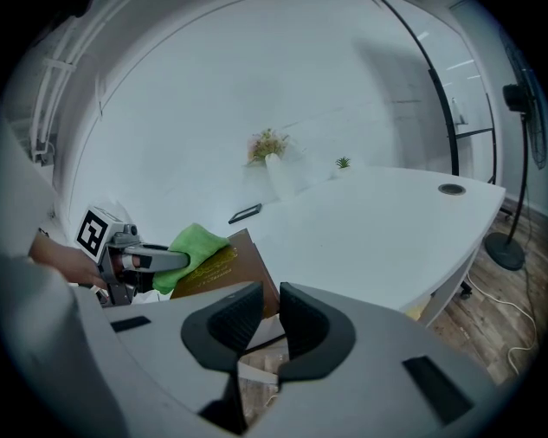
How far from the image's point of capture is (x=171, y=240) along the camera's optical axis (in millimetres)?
764

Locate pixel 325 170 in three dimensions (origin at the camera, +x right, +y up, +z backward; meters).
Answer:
(0.257, 0.238, -0.601)

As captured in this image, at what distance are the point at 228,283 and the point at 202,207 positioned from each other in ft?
2.150

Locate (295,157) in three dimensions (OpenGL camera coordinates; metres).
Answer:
(0.102, 0.294, -0.581)

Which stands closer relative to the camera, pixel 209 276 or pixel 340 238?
pixel 209 276

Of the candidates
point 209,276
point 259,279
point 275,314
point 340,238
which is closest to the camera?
point 275,314

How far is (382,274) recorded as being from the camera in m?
0.117

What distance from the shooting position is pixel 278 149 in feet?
1.663

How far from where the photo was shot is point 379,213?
21.5 centimetres

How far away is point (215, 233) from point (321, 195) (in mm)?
473

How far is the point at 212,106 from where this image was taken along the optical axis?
490mm

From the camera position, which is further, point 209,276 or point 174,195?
point 174,195

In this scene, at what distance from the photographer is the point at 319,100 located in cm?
47.8

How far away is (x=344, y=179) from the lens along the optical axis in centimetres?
50.7

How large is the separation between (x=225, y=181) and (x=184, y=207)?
307 mm

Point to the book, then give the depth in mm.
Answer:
[225,263], 174 mm

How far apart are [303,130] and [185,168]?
632 millimetres

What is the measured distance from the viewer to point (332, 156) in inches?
22.58
